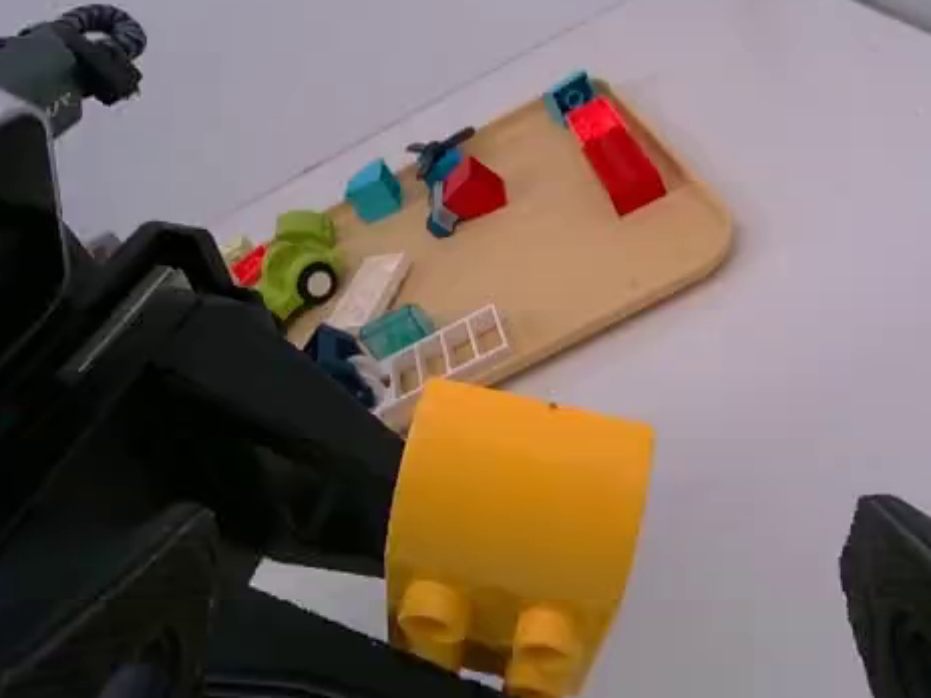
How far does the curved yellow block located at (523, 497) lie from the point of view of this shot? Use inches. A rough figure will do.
4in.

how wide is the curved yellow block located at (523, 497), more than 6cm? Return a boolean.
False

